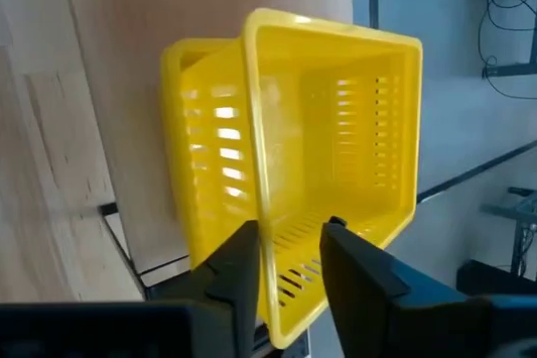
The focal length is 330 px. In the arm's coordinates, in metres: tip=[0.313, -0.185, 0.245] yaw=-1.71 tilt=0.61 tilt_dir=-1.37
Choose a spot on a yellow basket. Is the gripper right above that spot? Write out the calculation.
Yellow basket: at (291, 99)
Spot straight below the gripper: (128, 159)
Error right in the picture ≈ 0.074 m
Error up in the picture ≈ 0.052 m
Picture right, in the arm's axes = (cos(yaw), sin(yaw)) = (cos(-1.71), sin(-1.71)) = (-0.139, -0.990)
Picture up, in the arm's axes = (-sin(yaw), cos(yaw)) = (0.990, -0.139)
Move = error right · picture right + error up · picture up = 0.074 · (-0.139, -0.990) + 0.052 · (0.990, -0.139) = (0.041, -0.080) m
Target = tip + move = (0.313, -0.185) + (0.041, -0.080) = (0.354, -0.265) m
Distance to move = √(0.041² + (-0.080)²) = 0.090 m
Lined up (within 0.02 m)? 0.090 ≥ 0.02, so no
